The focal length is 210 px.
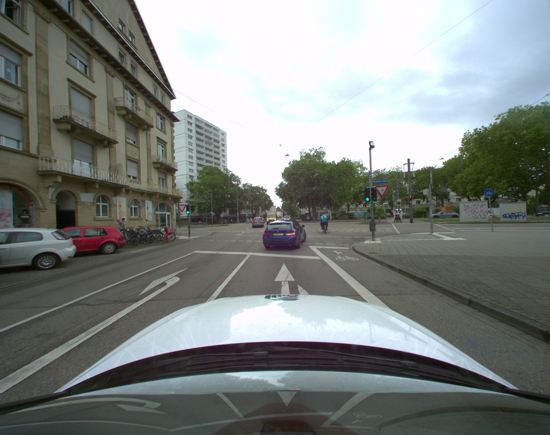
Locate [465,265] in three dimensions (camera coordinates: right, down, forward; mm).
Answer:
(4812, 1247, 5321)

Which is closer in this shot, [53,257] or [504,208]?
[53,257]

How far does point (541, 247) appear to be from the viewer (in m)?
6.78

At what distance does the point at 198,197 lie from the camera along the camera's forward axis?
242 ft

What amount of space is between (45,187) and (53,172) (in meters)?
1.22

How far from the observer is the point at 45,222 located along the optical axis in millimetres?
12596

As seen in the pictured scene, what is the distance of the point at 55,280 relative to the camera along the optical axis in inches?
246

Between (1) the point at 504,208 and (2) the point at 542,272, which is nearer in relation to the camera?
(2) the point at 542,272

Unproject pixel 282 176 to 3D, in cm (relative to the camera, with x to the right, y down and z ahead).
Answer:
(117, -1097, 5759)

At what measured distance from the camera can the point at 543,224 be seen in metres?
16.9

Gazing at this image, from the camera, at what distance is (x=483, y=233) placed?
1239 centimetres

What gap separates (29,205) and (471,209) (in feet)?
115

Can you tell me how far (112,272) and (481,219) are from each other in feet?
95.1

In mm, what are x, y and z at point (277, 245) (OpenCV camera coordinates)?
(-56, 1343, 9678)

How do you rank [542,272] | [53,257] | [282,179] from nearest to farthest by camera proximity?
[542,272]
[53,257]
[282,179]

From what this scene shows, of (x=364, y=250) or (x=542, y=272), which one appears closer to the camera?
(x=542, y=272)

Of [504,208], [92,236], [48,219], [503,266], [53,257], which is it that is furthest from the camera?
[504,208]

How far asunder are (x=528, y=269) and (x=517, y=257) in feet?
4.53

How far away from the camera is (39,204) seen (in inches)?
487

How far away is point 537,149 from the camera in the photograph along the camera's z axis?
37.3 metres

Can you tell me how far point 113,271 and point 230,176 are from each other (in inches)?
2810

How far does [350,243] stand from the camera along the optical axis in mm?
11700

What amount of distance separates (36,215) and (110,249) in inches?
258
